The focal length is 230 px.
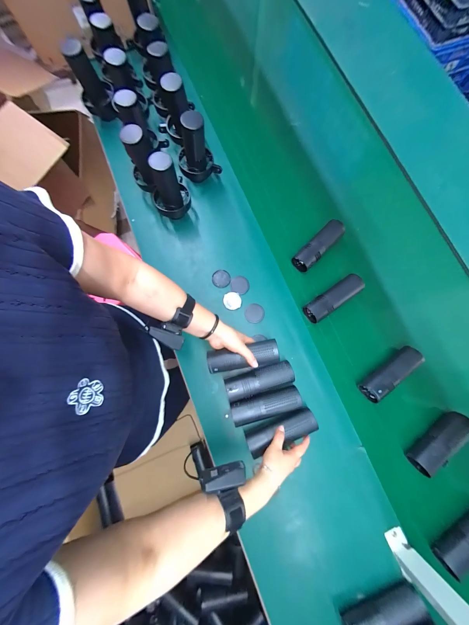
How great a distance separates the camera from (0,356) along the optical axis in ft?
0.565

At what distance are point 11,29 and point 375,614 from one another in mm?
3128

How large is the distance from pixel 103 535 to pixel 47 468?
0.553 ft

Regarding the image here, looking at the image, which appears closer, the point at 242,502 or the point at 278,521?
the point at 242,502

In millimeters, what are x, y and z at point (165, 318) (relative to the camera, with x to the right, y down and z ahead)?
(-128, 11, 424)

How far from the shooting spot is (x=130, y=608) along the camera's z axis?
0.261 meters

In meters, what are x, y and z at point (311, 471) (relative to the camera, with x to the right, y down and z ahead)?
(0.186, 0.385, 0.549)

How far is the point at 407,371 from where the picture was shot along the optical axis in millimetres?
548

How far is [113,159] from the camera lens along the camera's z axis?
2.683 ft

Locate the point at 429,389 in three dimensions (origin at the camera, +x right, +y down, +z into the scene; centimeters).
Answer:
(72.6, 28.9, 84.5)

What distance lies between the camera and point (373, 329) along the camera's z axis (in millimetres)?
618

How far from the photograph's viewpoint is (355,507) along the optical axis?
0.531 metres

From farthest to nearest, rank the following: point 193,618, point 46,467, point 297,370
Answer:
1. point 193,618
2. point 297,370
3. point 46,467

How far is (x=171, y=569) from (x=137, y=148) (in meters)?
0.760

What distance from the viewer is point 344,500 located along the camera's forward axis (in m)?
0.536

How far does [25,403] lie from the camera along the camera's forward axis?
0.617ft

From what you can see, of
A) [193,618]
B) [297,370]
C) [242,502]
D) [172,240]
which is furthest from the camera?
[193,618]

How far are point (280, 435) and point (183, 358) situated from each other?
0.961 feet

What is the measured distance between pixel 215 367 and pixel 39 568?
0.367m

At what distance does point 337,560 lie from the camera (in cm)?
50.4

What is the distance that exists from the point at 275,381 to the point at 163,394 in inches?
10.12

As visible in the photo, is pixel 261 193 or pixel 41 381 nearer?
pixel 41 381

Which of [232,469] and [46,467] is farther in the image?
[232,469]
